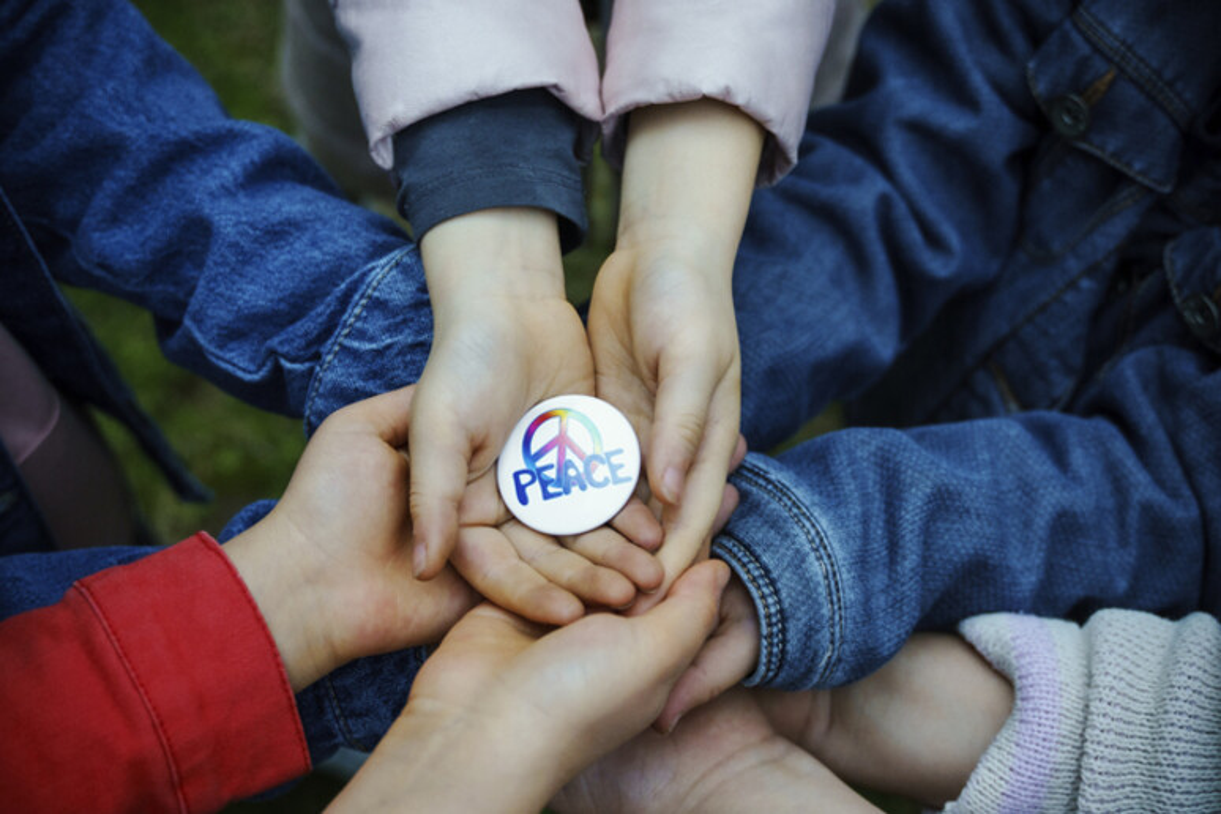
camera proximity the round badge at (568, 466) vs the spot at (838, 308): the round badge at (568, 466)
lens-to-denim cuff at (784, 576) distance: 18.2 inches
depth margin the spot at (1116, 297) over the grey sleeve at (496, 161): 3.3 inches
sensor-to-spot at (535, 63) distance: 19.1 inches
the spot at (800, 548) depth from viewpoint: 18.3 inches
